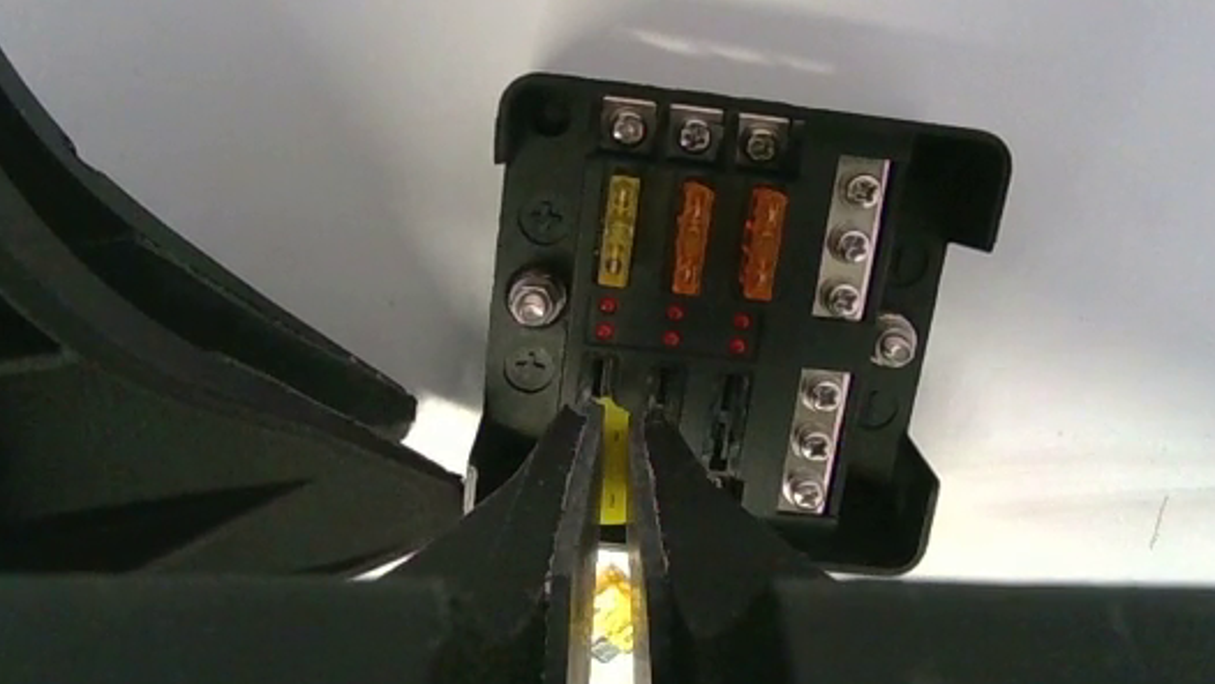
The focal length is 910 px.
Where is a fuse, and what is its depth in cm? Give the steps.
Location: (694, 225)
Edges: (683, 295), (699, 183)
Apparent size = √((699 − 683)² + (295 − 183)²) = 113 px
Physical size ≈ 1.9 cm
Distance = focal length × physical size / apparent size = 910 × 1.9 / 113 = 15.3 cm
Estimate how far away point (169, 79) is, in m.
0.177
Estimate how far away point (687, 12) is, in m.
0.176
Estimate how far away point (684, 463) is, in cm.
11.4
